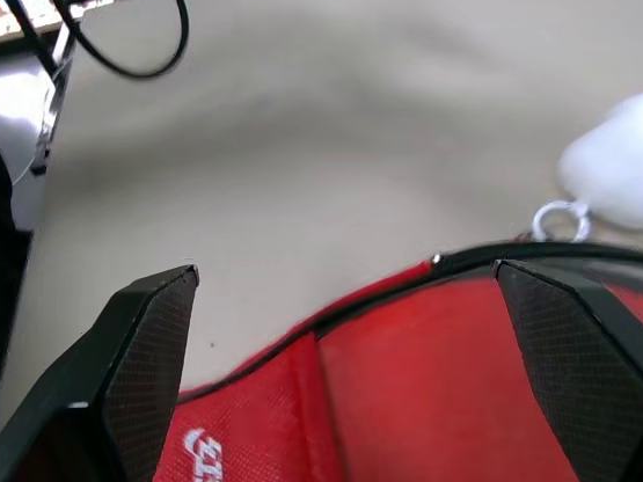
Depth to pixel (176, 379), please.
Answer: 8.6 cm.
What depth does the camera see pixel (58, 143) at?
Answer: 30.2 cm.
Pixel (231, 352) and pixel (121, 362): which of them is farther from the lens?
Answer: Pixel (231, 352).
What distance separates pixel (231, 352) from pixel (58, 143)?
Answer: 21.7 cm.
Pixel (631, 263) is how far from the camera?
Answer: 18.4 cm.
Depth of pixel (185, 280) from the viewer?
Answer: 9.5 cm.
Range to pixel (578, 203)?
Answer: 21.0 cm.
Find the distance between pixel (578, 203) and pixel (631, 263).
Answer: 3.7 cm.
